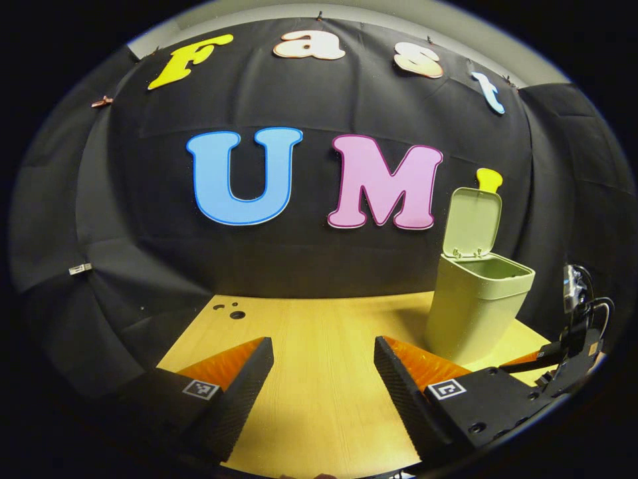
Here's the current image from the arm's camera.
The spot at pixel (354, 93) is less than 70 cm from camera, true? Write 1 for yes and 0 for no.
1
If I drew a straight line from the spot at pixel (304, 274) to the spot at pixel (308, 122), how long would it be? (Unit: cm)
53.4 cm or so.
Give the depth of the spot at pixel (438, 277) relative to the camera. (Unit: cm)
The spot at pixel (438, 277) sits about 48.3 cm away.
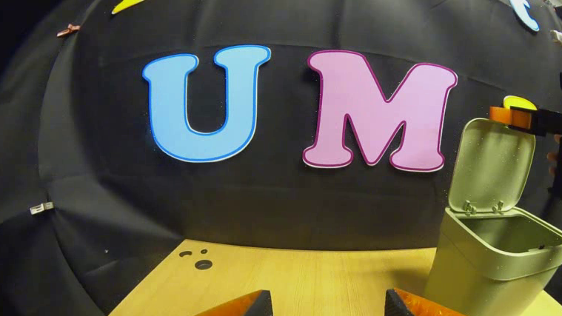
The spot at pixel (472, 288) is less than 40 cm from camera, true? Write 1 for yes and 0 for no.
1
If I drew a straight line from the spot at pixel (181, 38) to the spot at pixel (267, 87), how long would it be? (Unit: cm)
28.9 cm or so.
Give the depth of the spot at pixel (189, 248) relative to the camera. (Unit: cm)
The spot at pixel (189, 248) sits about 70.9 cm away.
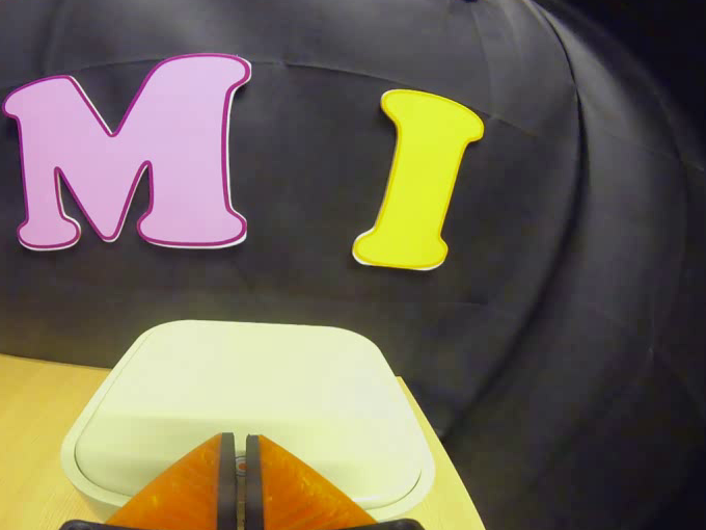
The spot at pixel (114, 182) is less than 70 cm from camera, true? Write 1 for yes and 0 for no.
1
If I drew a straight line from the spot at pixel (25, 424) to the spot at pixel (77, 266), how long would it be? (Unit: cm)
34.9 cm or so.
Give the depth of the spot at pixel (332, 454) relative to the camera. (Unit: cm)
The spot at pixel (332, 454) sits about 14.8 cm away.
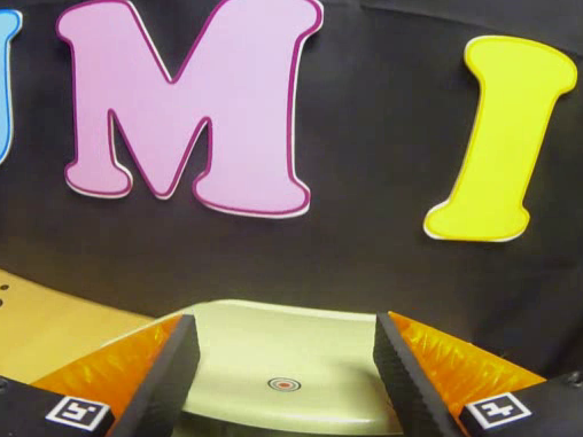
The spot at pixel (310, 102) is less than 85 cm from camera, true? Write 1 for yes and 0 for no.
1
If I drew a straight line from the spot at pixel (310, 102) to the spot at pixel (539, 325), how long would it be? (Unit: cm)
59.9 cm or so.
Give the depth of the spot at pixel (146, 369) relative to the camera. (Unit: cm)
The spot at pixel (146, 369) sits about 10.5 cm away.
